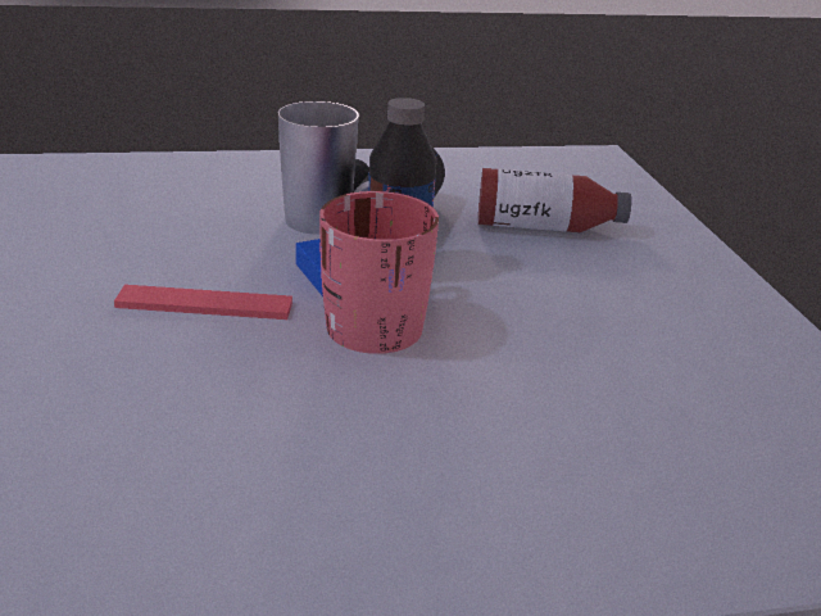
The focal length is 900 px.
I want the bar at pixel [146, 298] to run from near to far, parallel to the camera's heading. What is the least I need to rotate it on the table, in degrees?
Approx. 90°.
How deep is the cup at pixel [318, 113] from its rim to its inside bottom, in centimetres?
Approx. 10.6 cm.
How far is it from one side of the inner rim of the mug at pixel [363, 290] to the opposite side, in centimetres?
Approx. 8.4 cm.
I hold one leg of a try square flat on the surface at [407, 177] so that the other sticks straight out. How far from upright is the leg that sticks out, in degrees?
Approx. 90°.
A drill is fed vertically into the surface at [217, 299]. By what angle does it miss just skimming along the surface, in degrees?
Approx. 90°.
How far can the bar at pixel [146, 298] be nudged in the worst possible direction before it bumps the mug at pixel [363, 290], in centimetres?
Approx. 3.1 cm.
